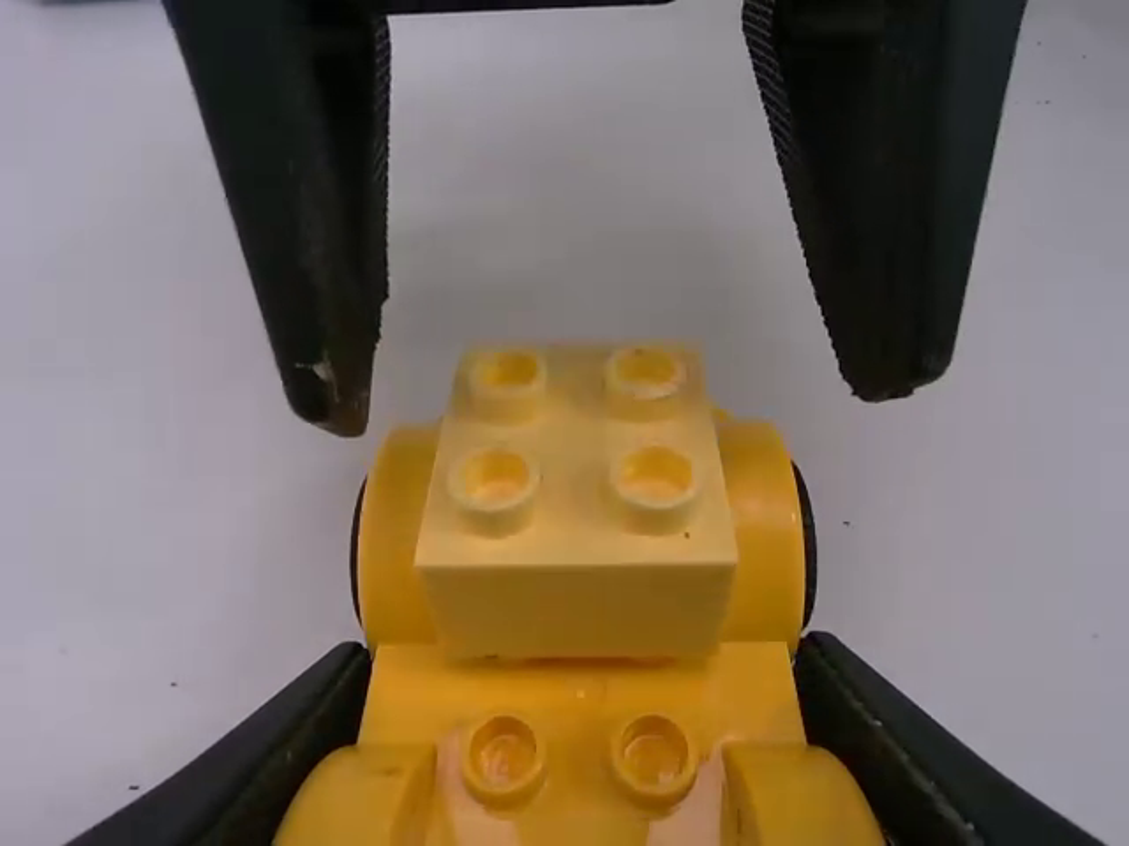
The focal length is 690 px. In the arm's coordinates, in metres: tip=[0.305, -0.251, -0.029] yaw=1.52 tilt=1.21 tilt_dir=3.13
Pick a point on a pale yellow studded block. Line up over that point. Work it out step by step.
Pale yellow studded block: at (577, 538)
Going straight down, the gripper lands at: (583, 679)
Gap right in the picture ≈ 0.003 m
Gap up in the picture ≈ 0.001 m
Picture right, in the arm's axes = (cos(yaw), sin(yaw)) = (cos(1.52), sin(1.52)) = (0.051, 0.999)
Picture up, in the arm's axes = (-sin(yaw), cos(yaw)) = (-0.999, 0.051)
Move = gap right × picture right + gap up × picture up = 0.003 × (0.051, 0.999) + 0.001 × (-0.999, 0.051) = (-0.001, 0.003) m
New position = tip + move = (0.305, -0.251) + (-0.001, 0.003) = (0.304, -0.248) m
Distance to move = √((-0.001)² + 0.003²) = 0.003 m
Lined up before moving (within 0.02 m)? 0.003 < 0.02, so yes
